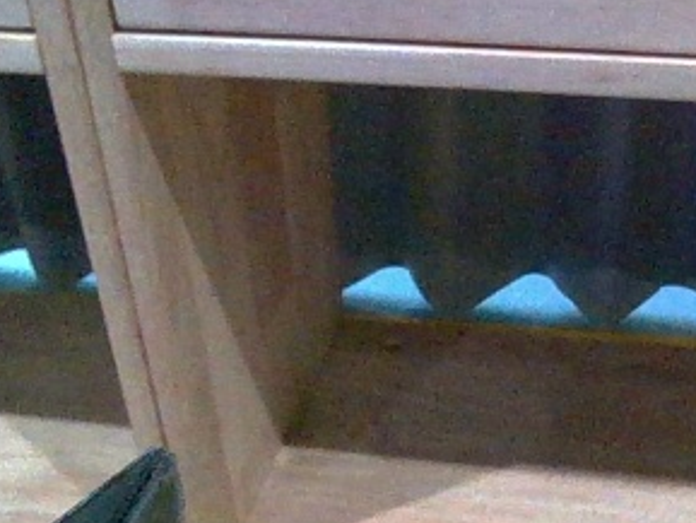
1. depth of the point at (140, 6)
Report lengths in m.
0.437
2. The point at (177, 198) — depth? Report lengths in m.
0.510
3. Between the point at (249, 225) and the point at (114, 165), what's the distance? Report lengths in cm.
14.1
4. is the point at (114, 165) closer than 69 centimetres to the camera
Yes
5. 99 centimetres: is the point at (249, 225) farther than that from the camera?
No
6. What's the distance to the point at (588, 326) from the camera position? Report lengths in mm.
839
